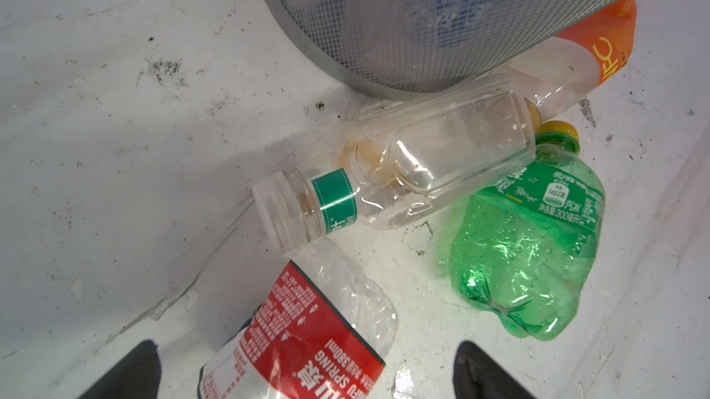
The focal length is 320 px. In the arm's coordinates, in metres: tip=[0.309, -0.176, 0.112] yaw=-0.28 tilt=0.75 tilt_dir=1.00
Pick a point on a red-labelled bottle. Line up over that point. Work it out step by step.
Red-labelled bottle: pixel (305, 361)
Where the gripper would land: (281, 333)
Offset right in the picture: about 0.010 m
Offset up in the picture: about -0.011 m
Picture right, in the arm's axes = (cos(yaw), sin(yaw)) = (cos(-0.28), sin(-0.28)) = (0.961, -0.276)
Picture up, in the arm's axes = (-sin(yaw), cos(yaw)) = (0.276, 0.961)
Move = offset right * picture right + offset up * picture up = 0.010 * (0.961, -0.276) + (-0.011) * (0.276, 0.961) = (0.007, -0.013) m
Goal = tip + move = (0.309, -0.176) + (0.007, -0.013) = (0.316, -0.189) m
Length of the move = sqrt(0.007^2 + (-0.013)^2) = 0.015 m
Lined up to begin with (within 0.02 m)? 0.015 < 0.02, so yes
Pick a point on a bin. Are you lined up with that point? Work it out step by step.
Bin: pixel (330, 0)
Where the gripper would land: (281, 333)
Offset right in the picture: about 0.023 m
Offset up in the picture: about 0.155 m
Picture right, in the arm's axes = (cos(yaw), sin(yaw)) = (cos(-0.28), sin(-0.28)) = (0.961, -0.276)
Picture up, in the arm's axes = (-sin(yaw), cos(yaw)) = (0.276, 0.961)
Move = offset right * picture right + offset up * picture up = 0.023 * (0.961, -0.276) + 0.155 * (0.276, 0.961) = (0.065, 0.143) m
Goal = tip + move = (0.309, -0.176) + (0.065, 0.143) = (0.374, -0.033) m
Length of the move = sqrt(0.065^2 + 0.143^2) = 0.157 m
Lined up (within 0.02 m)? 0.157 >= 0.02, so no
